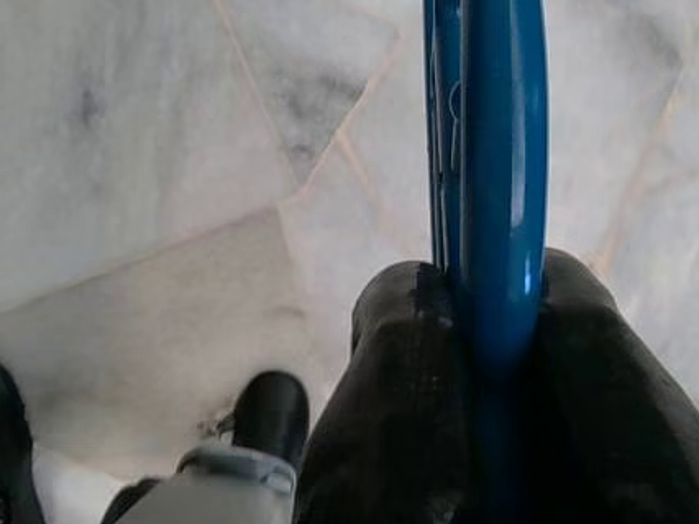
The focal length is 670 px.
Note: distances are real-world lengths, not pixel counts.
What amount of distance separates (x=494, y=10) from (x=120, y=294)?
2.041 ft

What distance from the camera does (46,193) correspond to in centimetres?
64.5

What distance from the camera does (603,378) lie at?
60 mm

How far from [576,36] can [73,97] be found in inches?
19.95

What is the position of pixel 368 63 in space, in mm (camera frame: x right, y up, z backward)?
(19, 196, -667)

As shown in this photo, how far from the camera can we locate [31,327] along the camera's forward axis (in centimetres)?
63.6

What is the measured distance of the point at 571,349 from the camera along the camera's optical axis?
6.4cm

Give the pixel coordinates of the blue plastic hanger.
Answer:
(497, 105)

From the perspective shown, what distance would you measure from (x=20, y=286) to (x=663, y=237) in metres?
0.644

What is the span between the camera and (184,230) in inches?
25.48

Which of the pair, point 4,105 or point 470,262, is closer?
point 470,262

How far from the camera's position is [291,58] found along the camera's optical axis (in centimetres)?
66.3

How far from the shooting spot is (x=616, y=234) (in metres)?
0.677

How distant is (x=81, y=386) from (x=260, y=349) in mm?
174

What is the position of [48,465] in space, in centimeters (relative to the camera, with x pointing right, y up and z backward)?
(-28.8, -19.5, -63.2)

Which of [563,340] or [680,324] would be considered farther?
[680,324]

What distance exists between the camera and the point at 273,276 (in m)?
0.648
